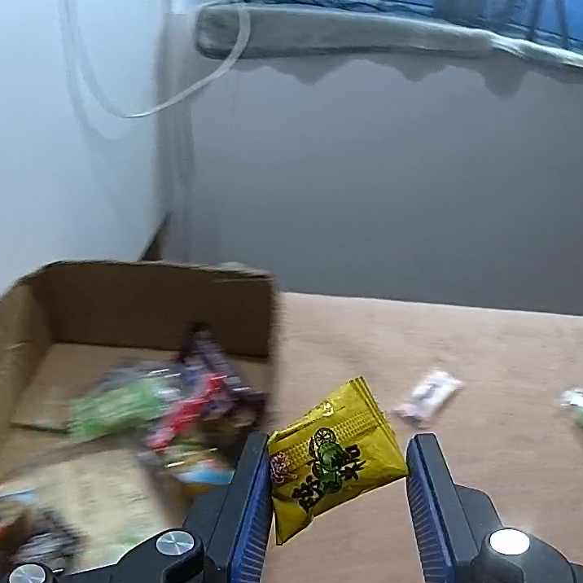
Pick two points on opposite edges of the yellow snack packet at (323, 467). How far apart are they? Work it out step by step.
Actual size ≈ 2.2 cm
Edge pixels: (297, 420), (344, 503)
Apparent size = √((344 - 297)² + (503 - 420)²) = 95 px
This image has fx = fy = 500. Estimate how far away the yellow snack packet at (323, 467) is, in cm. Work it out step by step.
Distance = focal length × actual size / apparent size = 500 × 2.2 / 95 = 11.6 cm
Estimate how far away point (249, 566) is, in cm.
8.0
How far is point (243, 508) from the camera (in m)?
0.09
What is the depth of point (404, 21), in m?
0.61
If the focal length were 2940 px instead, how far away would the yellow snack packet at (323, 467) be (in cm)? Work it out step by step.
Distance = focal length × actual size / apparent size = 2940 × 2.2 / 95 = 68.1 cm
